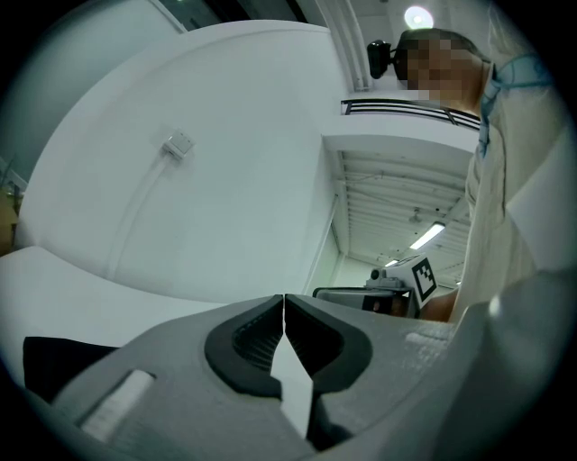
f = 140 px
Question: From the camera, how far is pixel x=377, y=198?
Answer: 2.04 metres

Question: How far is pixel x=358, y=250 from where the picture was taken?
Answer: 4.30 metres

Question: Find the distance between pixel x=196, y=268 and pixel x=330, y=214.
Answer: 1.96 metres

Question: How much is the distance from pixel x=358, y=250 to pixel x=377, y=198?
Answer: 2.75 metres

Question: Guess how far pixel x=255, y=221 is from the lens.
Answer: 0.79 metres

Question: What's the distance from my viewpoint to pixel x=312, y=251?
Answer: 1.76 metres

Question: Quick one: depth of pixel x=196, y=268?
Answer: 0.53 metres

